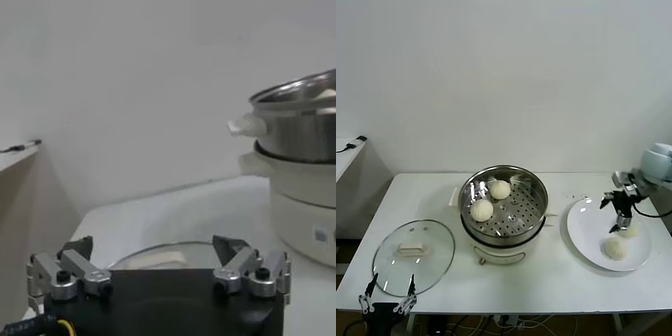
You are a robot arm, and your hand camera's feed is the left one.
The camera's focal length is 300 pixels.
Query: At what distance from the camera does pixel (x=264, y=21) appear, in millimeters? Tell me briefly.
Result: Pixel (x=264, y=21) sits 684 mm from the camera.
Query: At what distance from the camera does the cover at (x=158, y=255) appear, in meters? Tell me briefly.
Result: In this image, the depth of the cover at (x=158, y=255) is roughly 0.401 m.
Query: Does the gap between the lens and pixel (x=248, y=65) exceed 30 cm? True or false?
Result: True
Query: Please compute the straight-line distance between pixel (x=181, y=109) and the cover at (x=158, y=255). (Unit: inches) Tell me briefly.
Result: From pixel (x=181, y=109) to the cover at (x=158, y=255) it is 17.0 in.
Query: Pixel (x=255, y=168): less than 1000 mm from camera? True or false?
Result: True
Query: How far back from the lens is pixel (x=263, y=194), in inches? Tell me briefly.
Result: The z-distance from the camera to pixel (x=263, y=194) is 25.6 in.
